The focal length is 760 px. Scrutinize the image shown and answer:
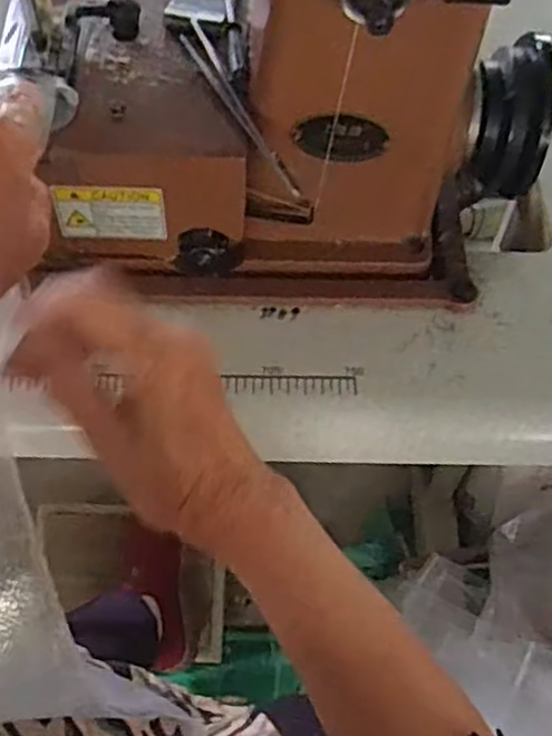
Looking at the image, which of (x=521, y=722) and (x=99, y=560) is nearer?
(x=521, y=722)

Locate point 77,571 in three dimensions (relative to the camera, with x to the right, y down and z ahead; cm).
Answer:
(-26.5, 27.1, 98.1)

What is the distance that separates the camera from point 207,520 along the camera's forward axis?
0.32 metres

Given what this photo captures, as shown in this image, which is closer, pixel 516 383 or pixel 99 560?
pixel 516 383

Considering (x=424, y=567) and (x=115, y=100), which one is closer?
(x=115, y=100)

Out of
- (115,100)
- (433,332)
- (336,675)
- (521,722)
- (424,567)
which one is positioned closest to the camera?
(336,675)

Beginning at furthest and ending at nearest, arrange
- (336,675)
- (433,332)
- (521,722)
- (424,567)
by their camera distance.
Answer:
(424,567) → (521,722) → (433,332) → (336,675)

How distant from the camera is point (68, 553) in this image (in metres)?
0.98

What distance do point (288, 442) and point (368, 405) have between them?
52 mm

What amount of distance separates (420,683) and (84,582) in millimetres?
752

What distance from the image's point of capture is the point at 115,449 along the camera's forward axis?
31.2cm

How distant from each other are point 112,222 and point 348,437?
0.617ft

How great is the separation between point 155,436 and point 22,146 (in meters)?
0.15

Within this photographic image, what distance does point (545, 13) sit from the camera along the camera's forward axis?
67.2 cm

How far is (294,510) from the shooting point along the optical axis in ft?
1.12

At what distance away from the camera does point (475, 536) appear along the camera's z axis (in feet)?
3.50

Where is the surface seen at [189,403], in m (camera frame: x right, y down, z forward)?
(-0.036, 0.015, 0.310)

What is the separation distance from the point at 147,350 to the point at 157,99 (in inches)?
7.93

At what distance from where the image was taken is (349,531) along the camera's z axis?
1.14 m

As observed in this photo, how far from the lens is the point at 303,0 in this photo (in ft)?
1.26

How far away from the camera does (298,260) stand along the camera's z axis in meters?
0.49

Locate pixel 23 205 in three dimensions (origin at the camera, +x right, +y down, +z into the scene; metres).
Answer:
(-0.114, -0.072, 0.350)

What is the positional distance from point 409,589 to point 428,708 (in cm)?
66.4
